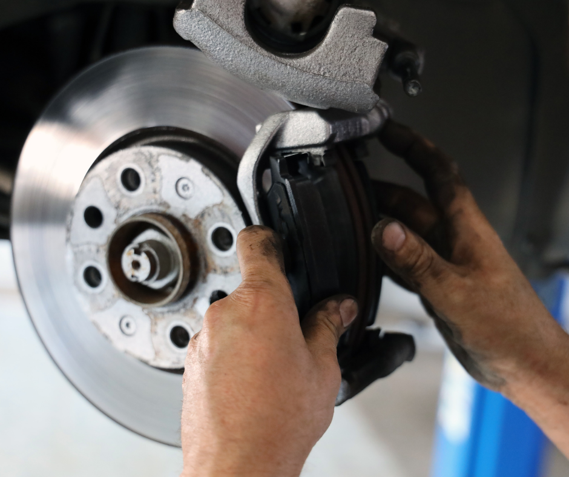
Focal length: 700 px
[INFO] the hub center bore near 152,259 z distance from camera (inches): 20.0
[INFO] more distant of the spot at 568,176 / the spot at 220,221: spot at 568,176
[INFO] depth to the brake rotor near 132,223 (inches): 20.9
[INFO] proximity winner the spot at 402,106 vs the spot at 307,153: spot at 307,153
